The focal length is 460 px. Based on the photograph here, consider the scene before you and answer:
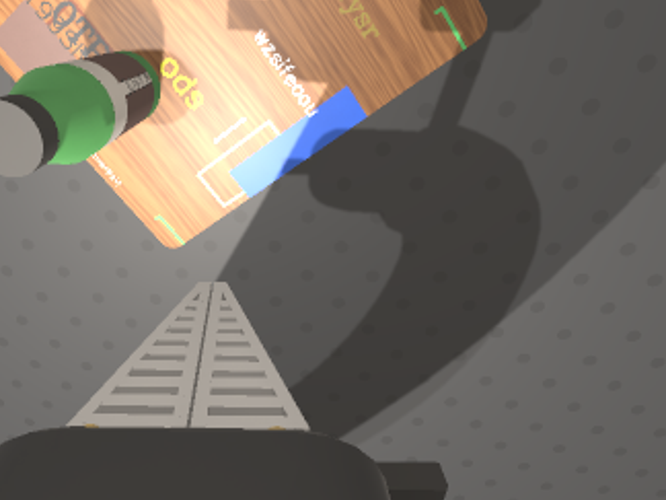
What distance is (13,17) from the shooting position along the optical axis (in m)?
0.24

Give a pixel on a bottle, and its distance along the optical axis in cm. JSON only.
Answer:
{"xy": [62, 112], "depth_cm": 16.7}

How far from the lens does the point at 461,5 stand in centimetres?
27.1

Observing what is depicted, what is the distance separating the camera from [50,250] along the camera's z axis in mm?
320

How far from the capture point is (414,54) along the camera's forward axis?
0.28 meters
